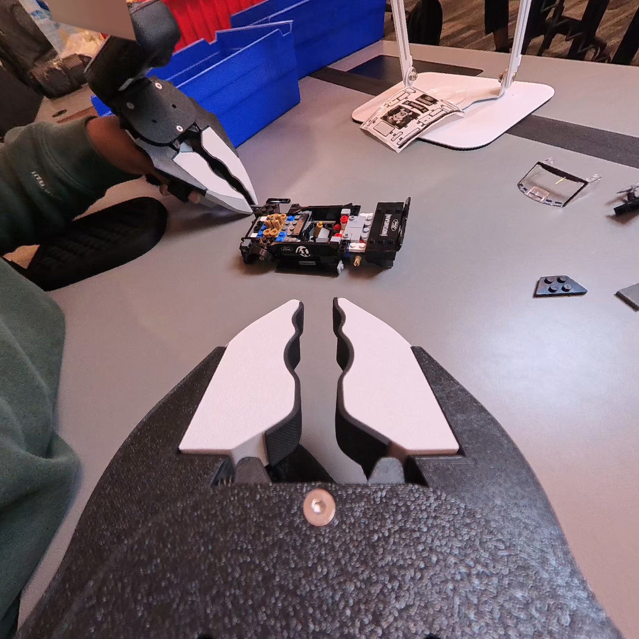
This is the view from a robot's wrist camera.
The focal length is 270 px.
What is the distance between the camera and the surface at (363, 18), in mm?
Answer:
I'd estimate 561 mm.
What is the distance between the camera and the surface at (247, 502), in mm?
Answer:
I'd estimate 50 mm.
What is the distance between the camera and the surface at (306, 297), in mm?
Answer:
I'd estimate 242 mm.
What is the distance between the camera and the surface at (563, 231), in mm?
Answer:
I'd estimate 222 mm.
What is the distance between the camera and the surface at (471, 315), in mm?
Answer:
I'd estimate 199 mm.
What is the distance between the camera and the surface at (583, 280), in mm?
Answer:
I'd estimate 195 mm.
